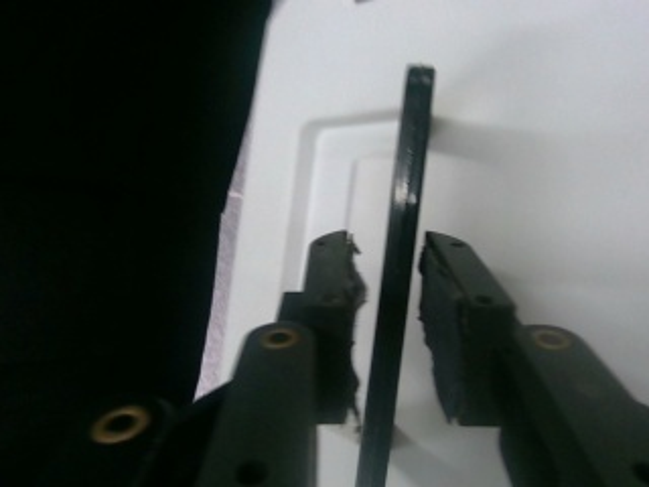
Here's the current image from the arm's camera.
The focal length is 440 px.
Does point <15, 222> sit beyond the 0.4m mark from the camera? yes
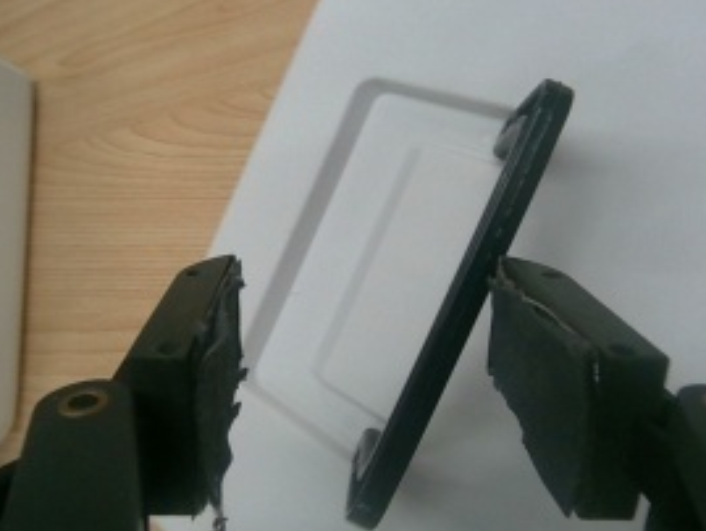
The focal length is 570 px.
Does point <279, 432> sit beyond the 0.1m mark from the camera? yes
